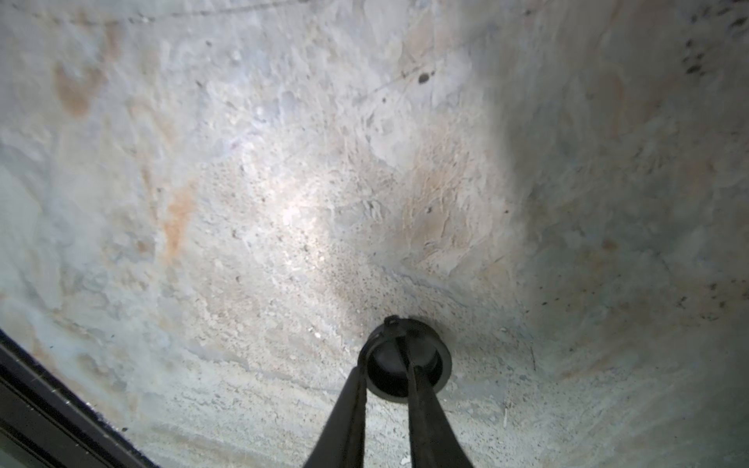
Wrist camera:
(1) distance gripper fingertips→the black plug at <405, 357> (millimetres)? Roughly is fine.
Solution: I estimate 11 millimetres.
